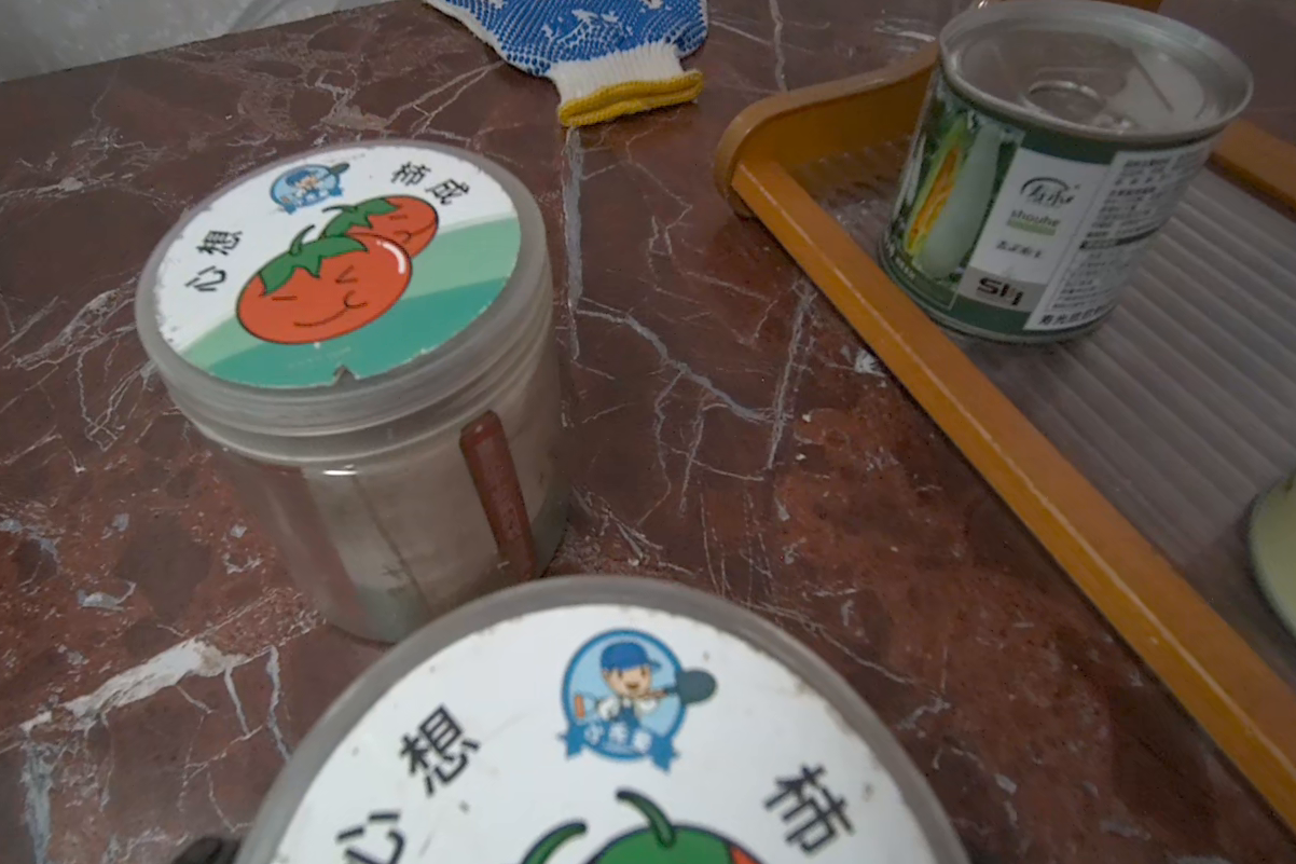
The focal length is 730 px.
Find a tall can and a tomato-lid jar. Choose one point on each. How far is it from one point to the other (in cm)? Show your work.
Tall can: pixel (1080, 100), depth: about 18.9 cm
Tomato-lid jar: pixel (347, 293), depth: about 14.3 cm
Offset in the image plane: about 18.5 cm
Depth offset = 18.9 - 14.3 = 4.6 cm
Distance = sqrt(offset in the image plane^2 + depth offset^2) = sqrt(18.5^2 + 4.6^2) = 19.1 cm
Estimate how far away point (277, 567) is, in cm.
20.8
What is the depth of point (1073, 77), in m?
0.195
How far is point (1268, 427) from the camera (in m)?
0.216
